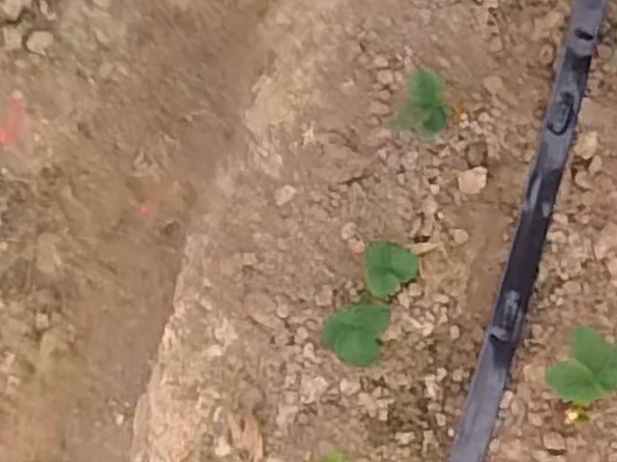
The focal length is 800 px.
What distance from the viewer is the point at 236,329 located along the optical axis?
0.652 metres

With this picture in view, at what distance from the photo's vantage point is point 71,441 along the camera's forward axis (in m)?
0.946

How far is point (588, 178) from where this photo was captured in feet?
1.904

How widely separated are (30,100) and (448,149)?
63.2 cm

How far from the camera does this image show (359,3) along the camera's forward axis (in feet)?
2.182

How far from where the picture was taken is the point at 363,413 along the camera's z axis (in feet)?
1.964

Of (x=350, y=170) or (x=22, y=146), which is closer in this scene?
(x=350, y=170)

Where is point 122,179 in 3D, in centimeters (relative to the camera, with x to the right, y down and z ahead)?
(-21.5, -6.3, 100.0)

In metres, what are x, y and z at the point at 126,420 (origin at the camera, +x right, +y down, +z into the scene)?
(-0.185, 0.196, 0.908)

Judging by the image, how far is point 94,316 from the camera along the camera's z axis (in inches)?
38.53

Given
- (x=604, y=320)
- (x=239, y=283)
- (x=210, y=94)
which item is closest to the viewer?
(x=604, y=320)

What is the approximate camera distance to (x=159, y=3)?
1049 millimetres

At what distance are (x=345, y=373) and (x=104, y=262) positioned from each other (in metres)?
0.465

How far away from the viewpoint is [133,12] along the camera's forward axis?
1.049 metres

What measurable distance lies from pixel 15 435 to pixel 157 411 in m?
0.329

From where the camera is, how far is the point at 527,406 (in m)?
0.567

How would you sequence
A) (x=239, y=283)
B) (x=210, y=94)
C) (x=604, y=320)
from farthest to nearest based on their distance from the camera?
1. (x=210, y=94)
2. (x=239, y=283)
3. (x=604, y=320)

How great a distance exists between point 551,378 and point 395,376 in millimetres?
122

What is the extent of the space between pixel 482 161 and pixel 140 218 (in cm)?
49.3

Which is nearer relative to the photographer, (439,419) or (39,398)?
(439,419)

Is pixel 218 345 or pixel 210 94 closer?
pixel 218 345

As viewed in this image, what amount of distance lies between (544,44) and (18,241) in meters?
0.679

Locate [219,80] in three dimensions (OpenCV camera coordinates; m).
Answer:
(-0.101, -0.179, 0.968)
